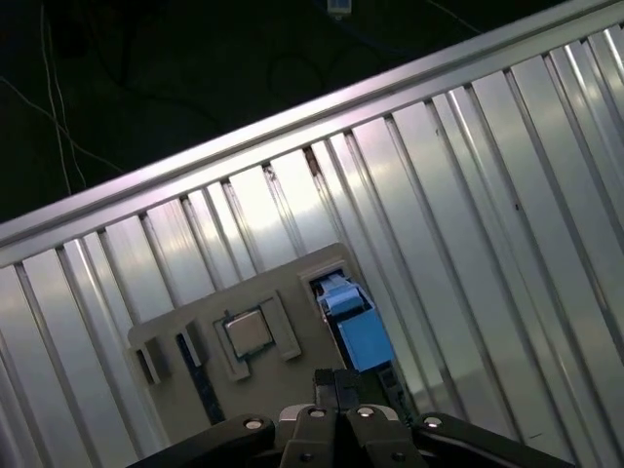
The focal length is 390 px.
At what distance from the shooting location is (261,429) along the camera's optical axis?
105 mm

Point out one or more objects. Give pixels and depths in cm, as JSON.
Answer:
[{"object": "small square processor chip", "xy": [249, 334], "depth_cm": 32.9}]

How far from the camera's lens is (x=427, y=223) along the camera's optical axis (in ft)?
1.160

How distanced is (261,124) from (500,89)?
0.735 ft

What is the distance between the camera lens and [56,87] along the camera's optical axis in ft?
3.833

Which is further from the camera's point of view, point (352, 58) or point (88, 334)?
point (352, 58)

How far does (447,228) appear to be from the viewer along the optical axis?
1.160 feet

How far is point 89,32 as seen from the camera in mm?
1167

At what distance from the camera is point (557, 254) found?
35.4 centimetres

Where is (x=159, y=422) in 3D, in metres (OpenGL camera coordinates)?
(-0.134, -0.164, -0.341)

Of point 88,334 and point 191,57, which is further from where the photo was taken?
point 191,57

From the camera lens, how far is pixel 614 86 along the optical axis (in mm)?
360

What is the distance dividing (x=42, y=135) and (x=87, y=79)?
218 mm

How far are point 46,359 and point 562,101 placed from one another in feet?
1.737

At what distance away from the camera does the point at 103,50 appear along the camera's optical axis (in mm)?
1169

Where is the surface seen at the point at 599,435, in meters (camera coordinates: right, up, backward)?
(0.265, -0.180, -0.350)

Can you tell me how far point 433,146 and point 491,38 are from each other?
0.114m

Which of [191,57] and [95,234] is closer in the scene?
[95,234]
